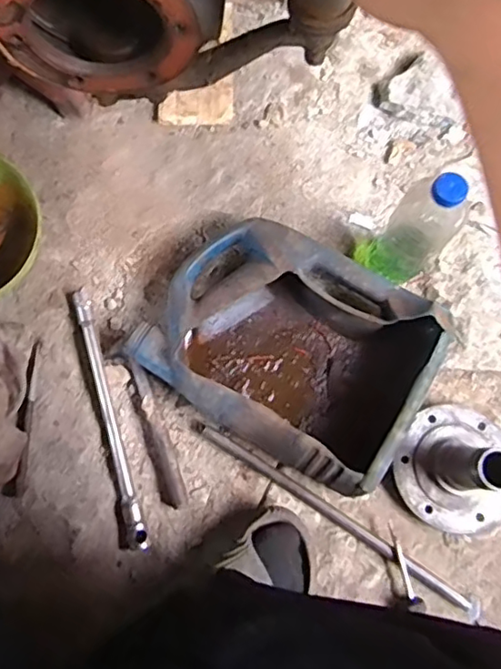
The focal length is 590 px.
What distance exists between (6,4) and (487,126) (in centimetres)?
30.6

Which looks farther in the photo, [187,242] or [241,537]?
[187,242]

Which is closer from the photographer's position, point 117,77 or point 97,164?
point 117,77

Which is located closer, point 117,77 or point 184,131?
point 117,77

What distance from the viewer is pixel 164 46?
1.357ft

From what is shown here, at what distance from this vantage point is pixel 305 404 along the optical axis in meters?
0.727

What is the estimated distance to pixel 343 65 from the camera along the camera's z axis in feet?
2.635

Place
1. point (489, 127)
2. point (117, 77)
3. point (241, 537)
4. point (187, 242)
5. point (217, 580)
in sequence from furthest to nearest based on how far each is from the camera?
point (187, 242) > point (241, 537) > point (217, 580) > point (117, 77) > point (489, 127)

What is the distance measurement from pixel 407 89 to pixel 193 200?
0.320 metres

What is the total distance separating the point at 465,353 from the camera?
740 mm

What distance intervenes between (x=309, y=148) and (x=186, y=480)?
463 millimetres

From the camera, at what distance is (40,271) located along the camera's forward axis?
0.749 m

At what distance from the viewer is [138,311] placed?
29.50 inches

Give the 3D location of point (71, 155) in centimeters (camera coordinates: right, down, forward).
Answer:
(-24.6, -24.6, 77.9)

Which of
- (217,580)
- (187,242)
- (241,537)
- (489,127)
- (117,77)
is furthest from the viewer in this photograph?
(187,242)

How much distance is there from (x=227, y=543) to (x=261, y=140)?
512 millimetres

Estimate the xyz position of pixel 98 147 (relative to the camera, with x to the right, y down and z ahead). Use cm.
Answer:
(-20.9, -25.7, 78.3)

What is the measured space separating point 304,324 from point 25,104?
494mm

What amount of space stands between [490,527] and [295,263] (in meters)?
0.364

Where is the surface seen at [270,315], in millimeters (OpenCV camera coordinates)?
(25, -26, 754)

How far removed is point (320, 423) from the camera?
0.727m

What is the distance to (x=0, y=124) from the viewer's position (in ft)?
2.584

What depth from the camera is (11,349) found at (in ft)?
2.152
